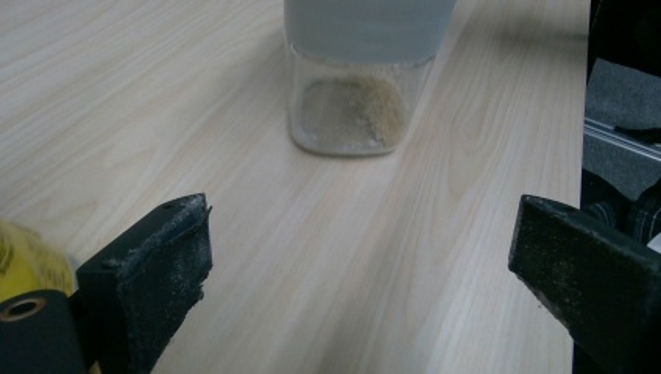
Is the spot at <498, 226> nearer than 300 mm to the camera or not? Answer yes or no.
yes
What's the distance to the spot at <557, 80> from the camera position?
269 mm
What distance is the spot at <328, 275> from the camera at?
162 mm
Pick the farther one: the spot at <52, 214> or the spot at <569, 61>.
the spot at <569, 61>
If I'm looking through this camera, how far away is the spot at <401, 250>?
172 mm
